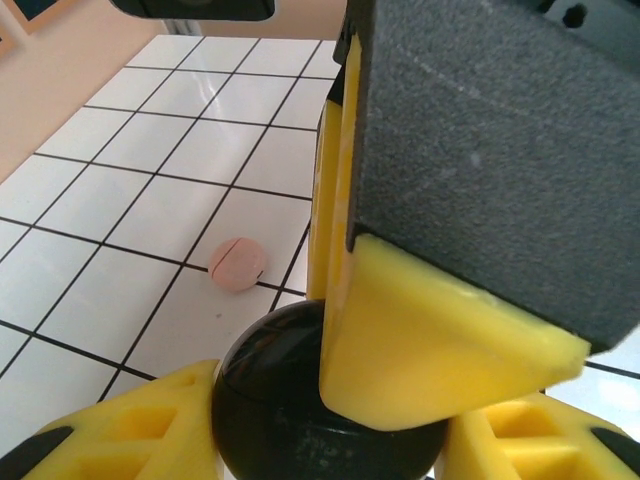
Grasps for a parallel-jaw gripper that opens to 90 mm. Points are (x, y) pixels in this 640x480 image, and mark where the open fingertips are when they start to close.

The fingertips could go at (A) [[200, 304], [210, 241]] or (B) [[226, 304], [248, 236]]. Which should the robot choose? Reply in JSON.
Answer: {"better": "B", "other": "slips"}

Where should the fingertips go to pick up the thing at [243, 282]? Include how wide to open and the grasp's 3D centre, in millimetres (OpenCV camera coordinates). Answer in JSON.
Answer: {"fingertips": [[203, 289], [276, 247]], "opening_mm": 72, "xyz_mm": [-68, 23, 346]}

